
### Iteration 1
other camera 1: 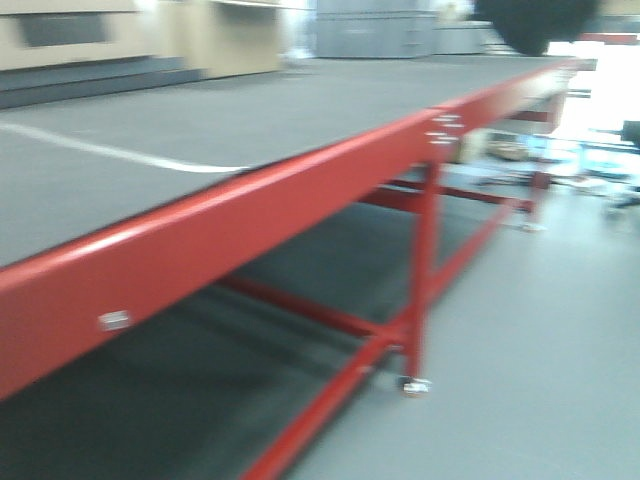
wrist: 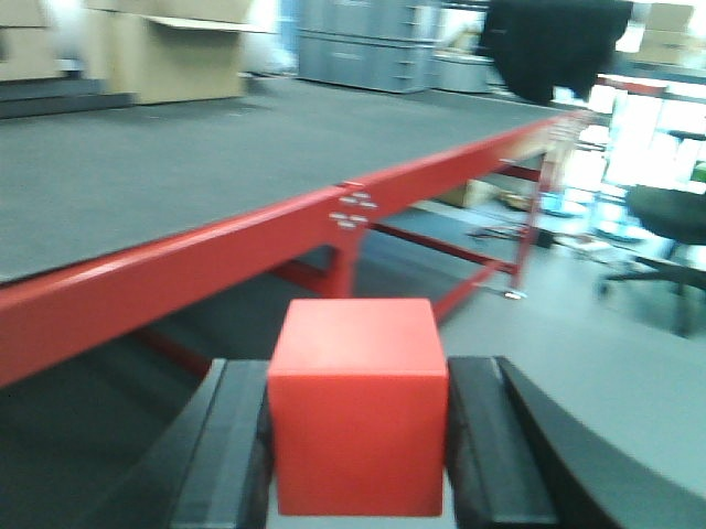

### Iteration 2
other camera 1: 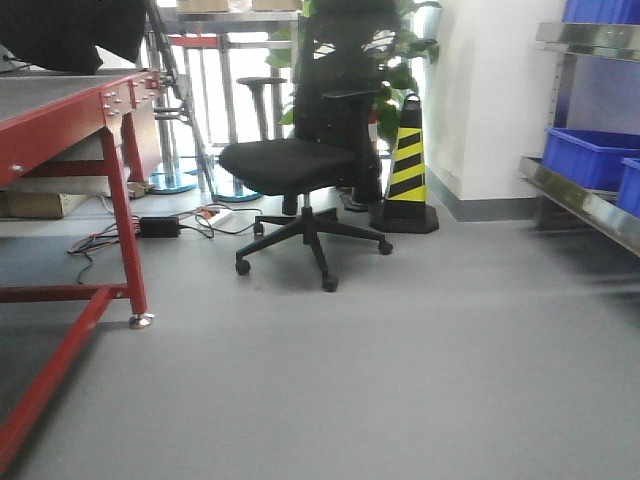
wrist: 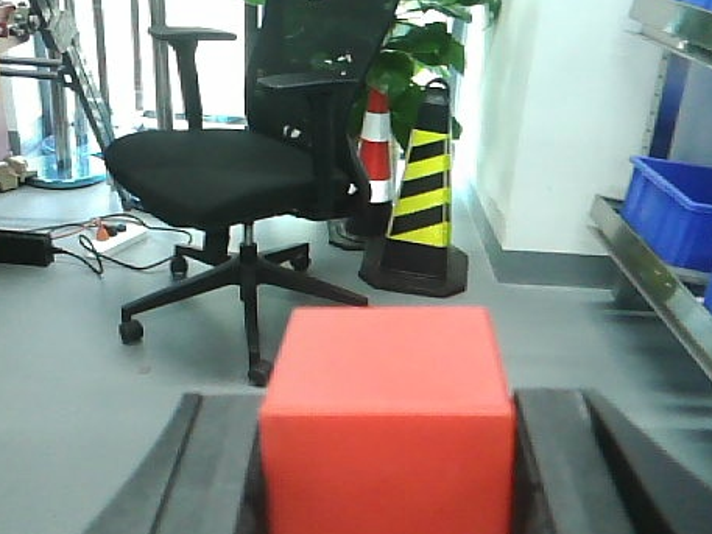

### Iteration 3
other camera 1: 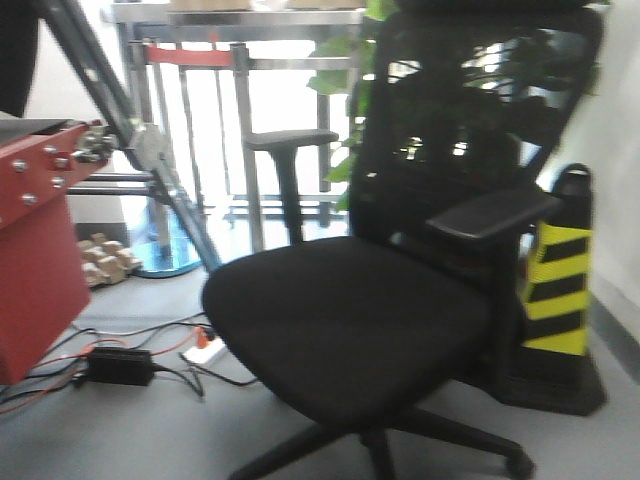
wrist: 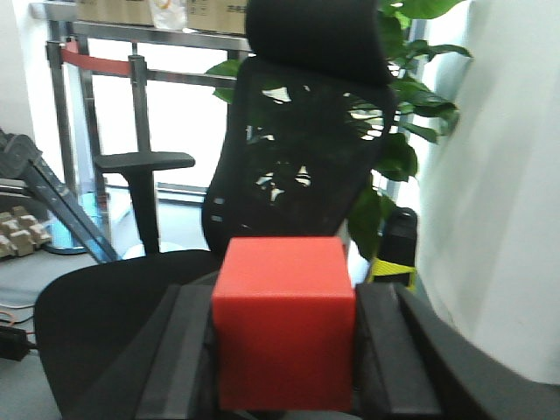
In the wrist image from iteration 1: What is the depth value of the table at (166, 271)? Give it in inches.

28.7in.

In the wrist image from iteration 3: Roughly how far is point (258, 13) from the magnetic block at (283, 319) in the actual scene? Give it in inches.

37.7in.

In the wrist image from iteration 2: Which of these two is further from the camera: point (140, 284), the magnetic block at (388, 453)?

Point (140, 284).

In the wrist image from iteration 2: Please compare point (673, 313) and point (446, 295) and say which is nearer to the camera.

Point (673, 313).

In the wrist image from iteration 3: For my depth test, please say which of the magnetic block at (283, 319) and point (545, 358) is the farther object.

Point (545, 358).

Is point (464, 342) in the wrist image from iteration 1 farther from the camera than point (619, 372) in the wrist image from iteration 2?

Yes.

